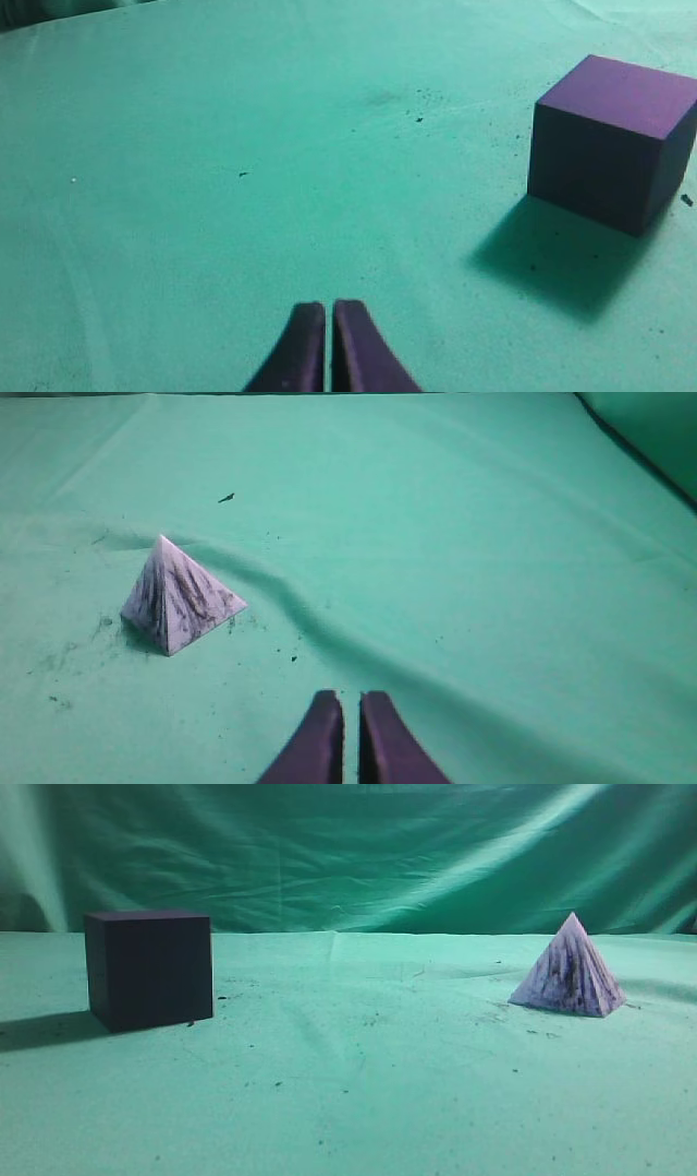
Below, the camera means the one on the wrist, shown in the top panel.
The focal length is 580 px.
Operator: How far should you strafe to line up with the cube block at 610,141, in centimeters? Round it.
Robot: With respect to the gripper tips, the lateral displacement of the cube block at 610,141 is 13 centimeters right.
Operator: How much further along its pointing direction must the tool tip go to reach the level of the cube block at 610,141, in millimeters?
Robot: Counting only the direction the gripper points, the cube block at 610,141 is ahead of the jaw tips by 160 millimeters.
